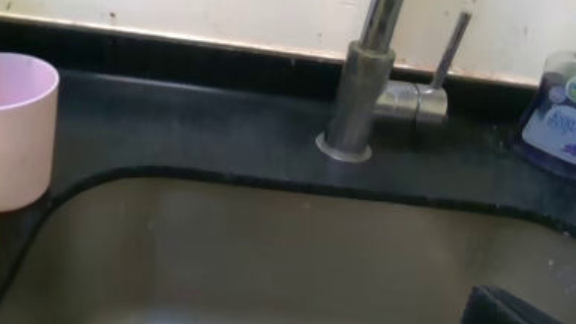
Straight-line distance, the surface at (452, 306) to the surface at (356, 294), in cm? 8.6 cm
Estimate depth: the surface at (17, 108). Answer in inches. 9.7 in
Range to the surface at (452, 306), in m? 0.455 m
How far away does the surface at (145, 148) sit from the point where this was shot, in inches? 14.6 in
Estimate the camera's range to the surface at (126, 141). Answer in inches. 14.7 in
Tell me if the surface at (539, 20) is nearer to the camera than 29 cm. No
